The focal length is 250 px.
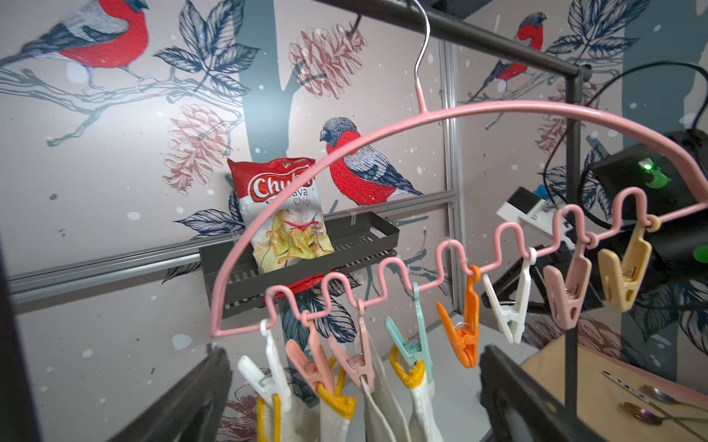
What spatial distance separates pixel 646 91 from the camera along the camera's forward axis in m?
0.51

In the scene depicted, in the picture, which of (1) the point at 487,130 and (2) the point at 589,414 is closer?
(2) the point at 589,414

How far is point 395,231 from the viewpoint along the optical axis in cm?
58.6

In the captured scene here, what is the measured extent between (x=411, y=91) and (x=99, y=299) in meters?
0.88

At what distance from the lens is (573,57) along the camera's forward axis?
59.1 cm

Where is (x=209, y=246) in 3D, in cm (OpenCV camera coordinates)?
(-26.6, 5.3, 46.2)

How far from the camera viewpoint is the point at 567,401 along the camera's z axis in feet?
1.38

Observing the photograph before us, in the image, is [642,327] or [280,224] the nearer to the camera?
[280,224]

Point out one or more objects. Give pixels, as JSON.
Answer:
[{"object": "clipped gloves", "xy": [379, 409]}, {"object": "hanger", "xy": [422, 109]}]

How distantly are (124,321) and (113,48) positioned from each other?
448mm

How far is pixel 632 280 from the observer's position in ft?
0.75

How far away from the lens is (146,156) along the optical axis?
454 millimetres

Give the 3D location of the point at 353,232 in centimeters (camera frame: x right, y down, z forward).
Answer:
(0.2, 4.0, 65.0)

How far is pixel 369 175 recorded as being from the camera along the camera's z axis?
73.7 cm

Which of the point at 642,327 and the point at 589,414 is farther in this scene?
the point at 642,327

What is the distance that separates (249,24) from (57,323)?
0.62 meters

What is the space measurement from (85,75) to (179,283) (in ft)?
1.19

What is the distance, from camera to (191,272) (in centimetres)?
50.6
